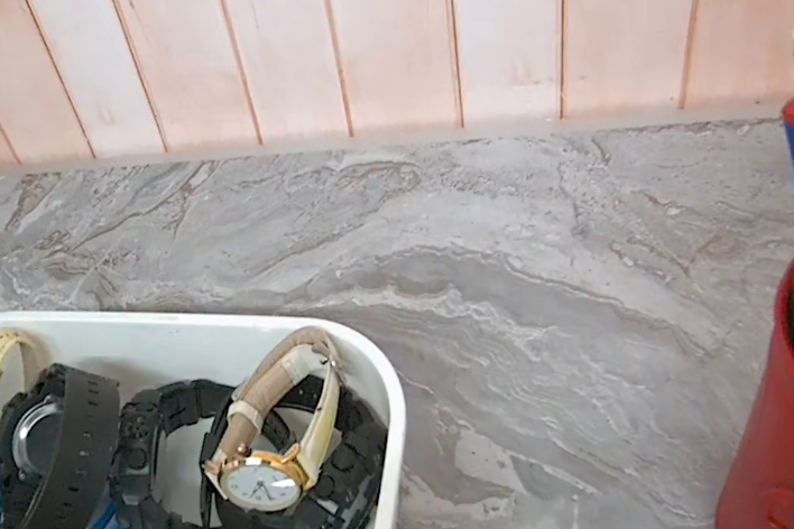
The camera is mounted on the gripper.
(1) If a laser pointer held at the thin cream-strapped watch at x=262, y=481 put its dot on the black watch at x=61, y=472, in which direction across the image was it shining, right or left?
Solution: Left
(2) If the black watch at x=61, y=472 slid steadily rightward across the picture while the thin cream-strapped watch at x=262, y=481 stayed put, would their side-to-side gap shrink at first?
Solution: Yes
